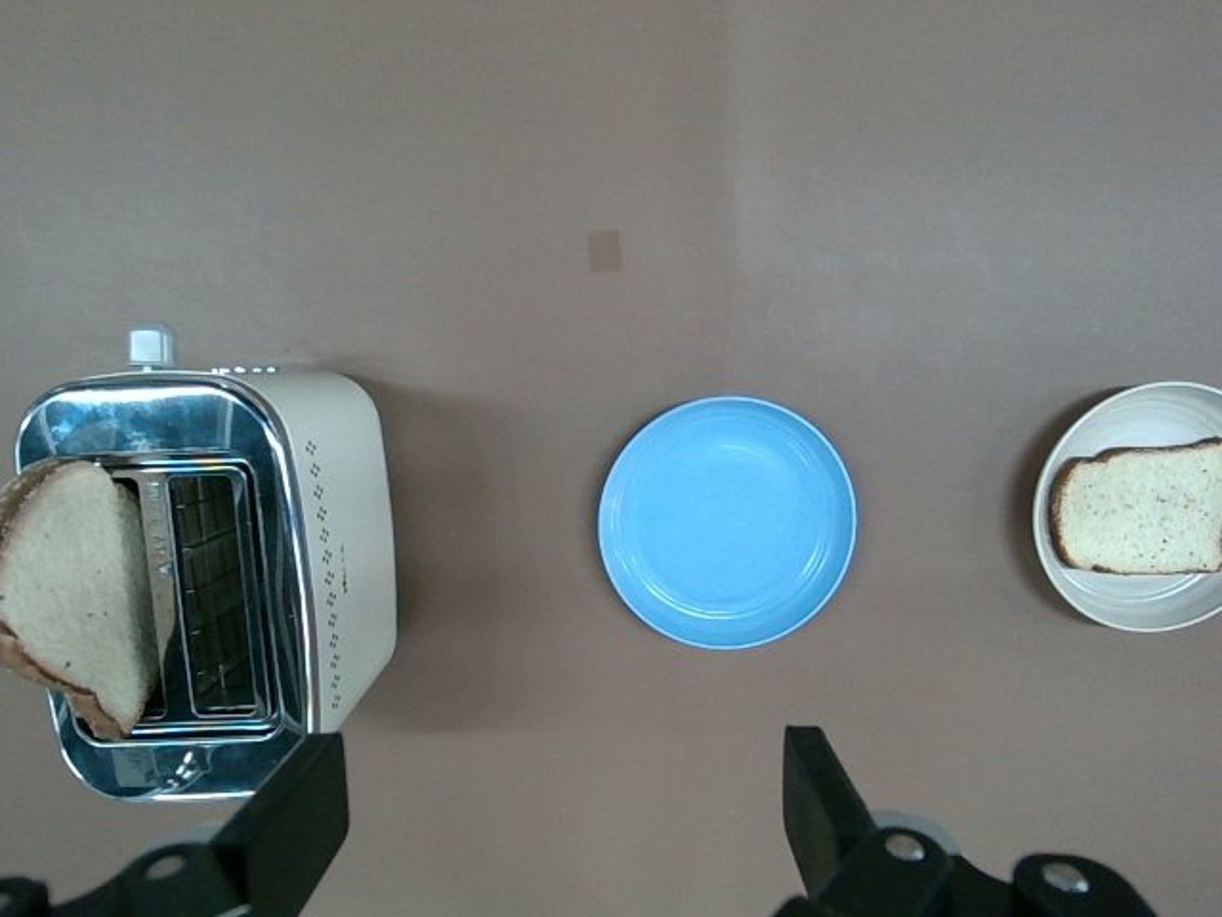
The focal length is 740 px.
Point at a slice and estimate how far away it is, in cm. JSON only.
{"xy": [1135, 511], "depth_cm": 57.3}
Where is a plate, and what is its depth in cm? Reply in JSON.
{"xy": [728, 511], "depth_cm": 58.3}
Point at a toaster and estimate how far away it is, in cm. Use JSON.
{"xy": [252, 467], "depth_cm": 40.0}
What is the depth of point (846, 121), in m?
0.547
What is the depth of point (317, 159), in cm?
54.7
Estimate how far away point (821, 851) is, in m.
0.120
